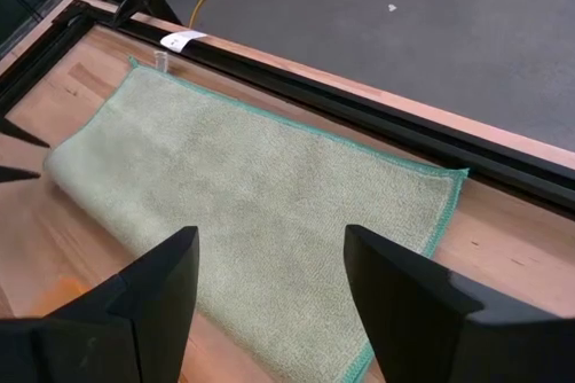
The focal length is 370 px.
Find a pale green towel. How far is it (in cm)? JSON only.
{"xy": [181, 158], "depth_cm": 37.8}
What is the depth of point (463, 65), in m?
1.32
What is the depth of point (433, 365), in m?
0.07
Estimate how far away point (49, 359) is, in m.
0.04
